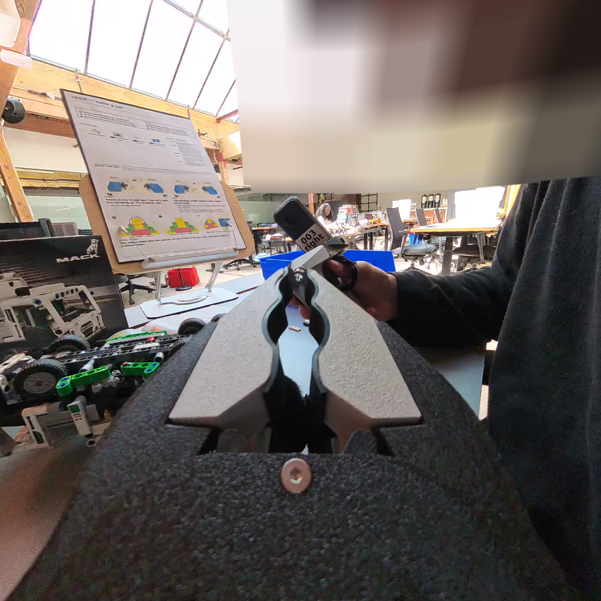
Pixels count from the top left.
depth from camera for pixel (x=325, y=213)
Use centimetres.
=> 483.9 centimetres
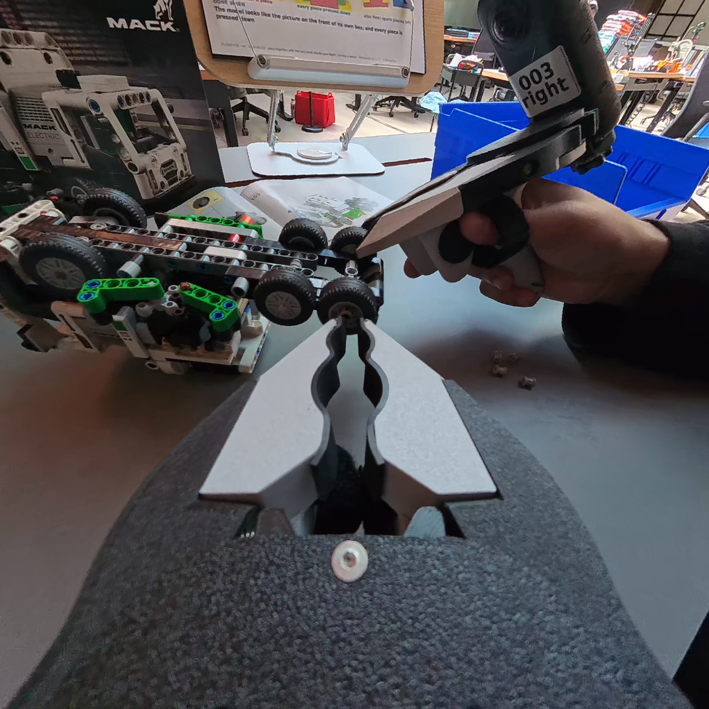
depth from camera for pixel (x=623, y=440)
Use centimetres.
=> 20.6 centimetres
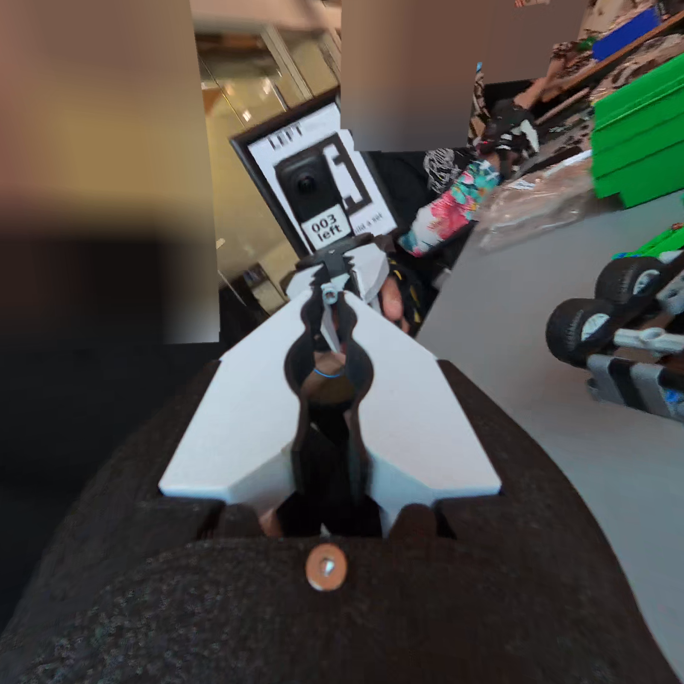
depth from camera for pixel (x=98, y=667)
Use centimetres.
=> 4.2 centimetres
